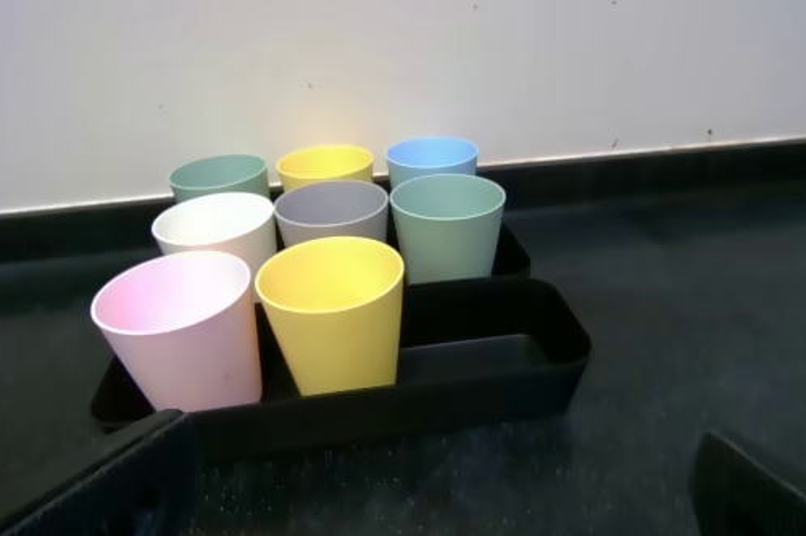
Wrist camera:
**Approaching the pink cup @ (x=171, y=311) to sweep it over to the yellow cup @ (x=328, y=282): come at it from the right or left, in camera terms?
a) right
b) left**
b

**From the camera's view, to catch the yellow cup @ (x=328, y=282) before it topples sideways into the pink cup @ (x=171, y=311), put the support on its left or right side?
a) left
b) right**
a

